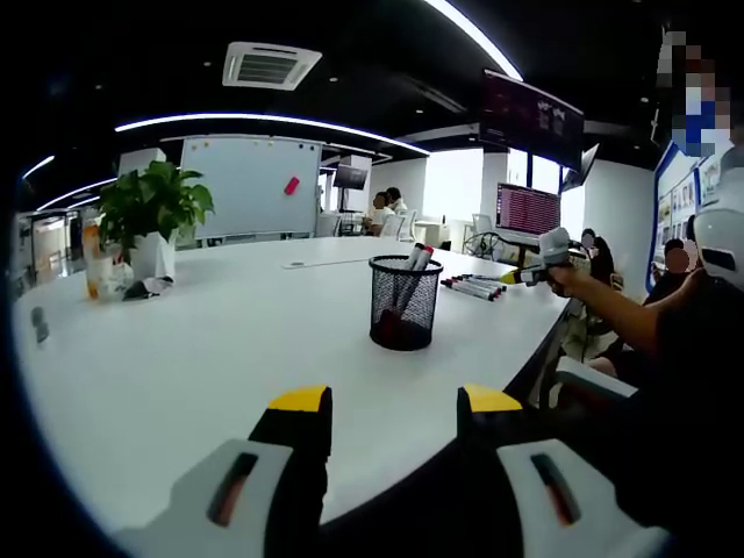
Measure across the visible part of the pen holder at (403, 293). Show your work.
Actual span ~ 7.4 cm
Edges: (372, 303), (435, 303)
Span in the image = 435 - 372 = 63 px
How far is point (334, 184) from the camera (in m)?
3.398
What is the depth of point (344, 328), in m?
0.333
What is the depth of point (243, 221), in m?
1.215
